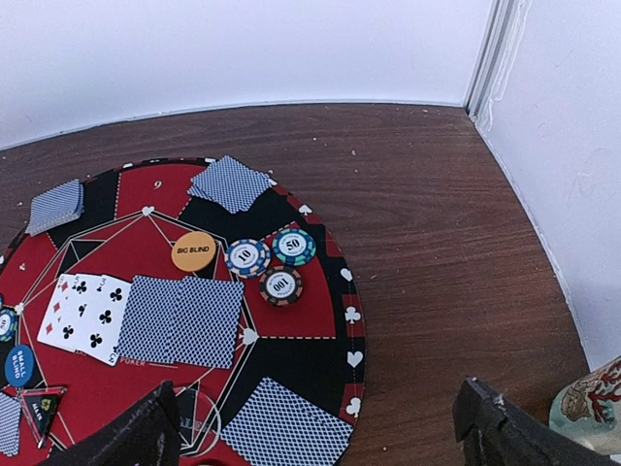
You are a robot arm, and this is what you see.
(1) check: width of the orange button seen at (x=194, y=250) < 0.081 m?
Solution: Yes
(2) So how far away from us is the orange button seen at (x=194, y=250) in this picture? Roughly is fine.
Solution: 32 cm
